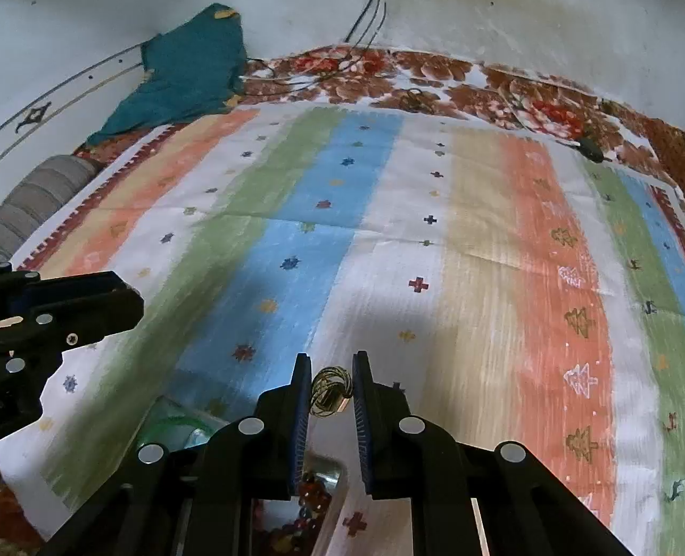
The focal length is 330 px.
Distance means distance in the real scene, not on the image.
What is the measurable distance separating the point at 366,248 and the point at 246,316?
149 mm

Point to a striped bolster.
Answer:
(29, 205)

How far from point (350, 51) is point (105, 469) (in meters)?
1.079

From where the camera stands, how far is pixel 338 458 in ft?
0.730

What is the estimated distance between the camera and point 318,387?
11.7 centimetres

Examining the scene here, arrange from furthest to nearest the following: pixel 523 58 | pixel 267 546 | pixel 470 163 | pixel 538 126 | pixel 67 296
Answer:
1. pixel 523 58
2. pixel 538 126
3. pixel 470 163
4. pixel 267 546
5. pixel 67 296

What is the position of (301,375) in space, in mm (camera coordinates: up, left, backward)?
(-32, 14, -105)

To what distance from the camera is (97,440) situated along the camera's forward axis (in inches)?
8.46

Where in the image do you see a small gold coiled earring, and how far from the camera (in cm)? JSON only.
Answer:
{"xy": [330, 392], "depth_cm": 11.6}

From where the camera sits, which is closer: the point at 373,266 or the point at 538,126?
the point at 373,266

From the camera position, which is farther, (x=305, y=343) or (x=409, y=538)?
(x=305, y=343)

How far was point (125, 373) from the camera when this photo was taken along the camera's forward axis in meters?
0.267

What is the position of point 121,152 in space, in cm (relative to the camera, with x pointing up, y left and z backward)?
(31.8, 55.1, -63.9)

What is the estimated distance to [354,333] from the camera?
297 mm

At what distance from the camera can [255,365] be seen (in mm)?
281

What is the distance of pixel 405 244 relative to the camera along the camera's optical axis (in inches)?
14.34

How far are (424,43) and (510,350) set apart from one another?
0.882 metres

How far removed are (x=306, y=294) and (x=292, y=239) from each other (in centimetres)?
8.7

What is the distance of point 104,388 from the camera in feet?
0.830
